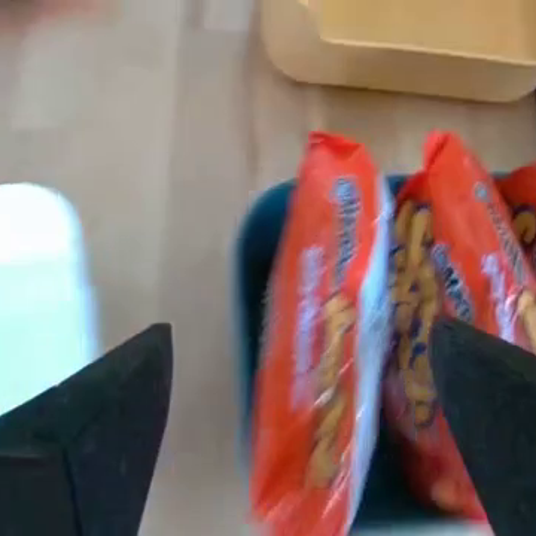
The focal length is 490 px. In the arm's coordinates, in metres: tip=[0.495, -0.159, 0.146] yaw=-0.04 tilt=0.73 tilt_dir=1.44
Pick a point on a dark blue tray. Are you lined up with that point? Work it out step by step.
Dark blue tray: pixel (389, 508)
Spot straight below the gripper: (272, 372)
Error right in the picture ≈ 0.062 m
Error up in the picture ≈ -0.044 m
Picture right, in the arm's axes = (cos(yaw), sin(yaw)) = (cos(-0.04), sin(-0.04)) = (0.999, -0.040)
Picture up, in the arm's axes = (-sin(yaw), cos(yaw)) = (0.040, 0.999)
Move = error right × picture right + error up × picture up = 0.062 × (0.999, -0.040) + (-0.044) × (0.040, 0.999) = (0.060, -0.046) m
Target = tip + move = (0.495, -0.159) + (0.060, -0.046) = (0.555, -0.205) m
Length of the move = √(0.060² + (-0.046)²) = 0.076 m
Lined up (within 0.02 m)? 0.076 ≥ 0.02, so no
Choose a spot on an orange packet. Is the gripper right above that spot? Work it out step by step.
Orange packet: pixel (326, 307)
Spot straight below the gripper: (272, 372)
Error right in the picture ≈ 0.016 m
Error up in the picture ≈ 0.019 m
Picture right, in the arm's axes = (cos(yaw), sin(yaw)) = (cos(-0.04), sin(-0.04)) = (0.999, -0.040)
Picture up, in the arm's axes = (-sin(yaw), cos(yaw)) = (0.040, 0.999)
Move = error right × picture right + error up × picture up = 0.016 × (0.999, -0.040) + 0.019 × (0.040, 0.999) = (0.017, 0.018) m
Target = tip + move = (0.495, -0.159) + (0.017, 0.018) = (0.512, -0.141) m
Length of the move = √(0.017² + 0.018²) = 0.025 m
Lined up (within 0.02 m)? 0.025 ≥ 0.02, so no
